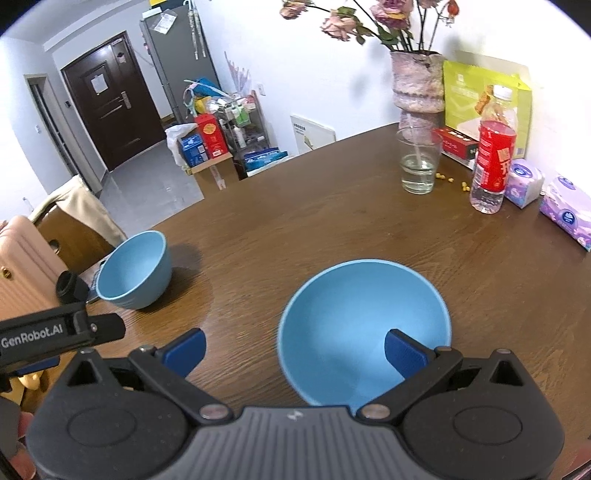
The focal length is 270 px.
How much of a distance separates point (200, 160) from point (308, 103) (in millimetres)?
908

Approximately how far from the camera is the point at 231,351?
0.329m

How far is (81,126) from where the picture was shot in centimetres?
285.1

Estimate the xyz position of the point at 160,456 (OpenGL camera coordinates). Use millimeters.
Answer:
(-26, -35, -37)

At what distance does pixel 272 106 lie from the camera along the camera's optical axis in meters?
1.522

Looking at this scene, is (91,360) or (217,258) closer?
(91,360)

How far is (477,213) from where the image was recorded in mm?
400

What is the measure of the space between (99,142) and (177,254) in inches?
177.53

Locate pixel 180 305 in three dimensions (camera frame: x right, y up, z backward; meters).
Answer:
(-0.182, -0.060, -0.398)

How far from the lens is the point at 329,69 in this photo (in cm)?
85.6

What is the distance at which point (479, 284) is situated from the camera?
31.4 cm

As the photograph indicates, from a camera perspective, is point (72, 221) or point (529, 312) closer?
point (529, 312)

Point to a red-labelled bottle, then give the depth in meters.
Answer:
(493, 163), 0.320 meters

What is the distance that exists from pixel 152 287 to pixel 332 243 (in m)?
0.282

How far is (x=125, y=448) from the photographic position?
3.7 cm

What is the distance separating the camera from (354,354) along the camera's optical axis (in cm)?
28.1

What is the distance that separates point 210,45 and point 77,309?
9.566 ft

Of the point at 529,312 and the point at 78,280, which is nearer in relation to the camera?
the point at 529,312
